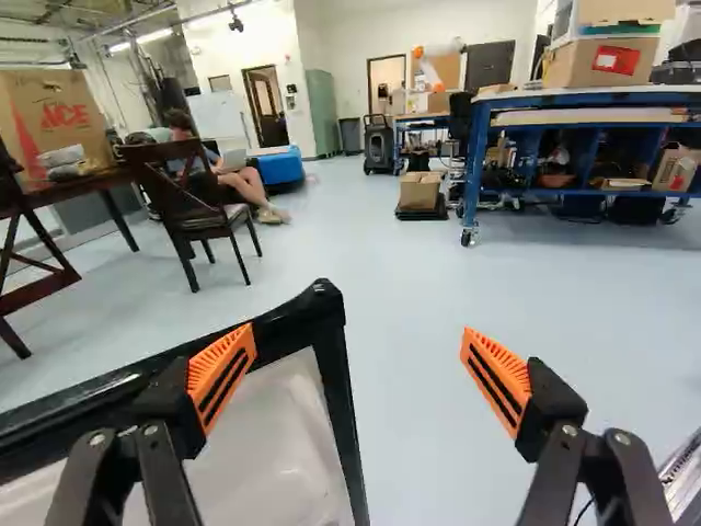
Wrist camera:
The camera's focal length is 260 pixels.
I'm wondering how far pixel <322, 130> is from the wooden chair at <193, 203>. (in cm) 570.5
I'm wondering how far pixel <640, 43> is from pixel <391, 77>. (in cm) 606.0
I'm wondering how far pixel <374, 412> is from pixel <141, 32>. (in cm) 858.6
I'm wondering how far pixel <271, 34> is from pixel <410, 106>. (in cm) 344.9
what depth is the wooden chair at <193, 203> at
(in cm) 156.6
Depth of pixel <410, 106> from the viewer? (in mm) 4551
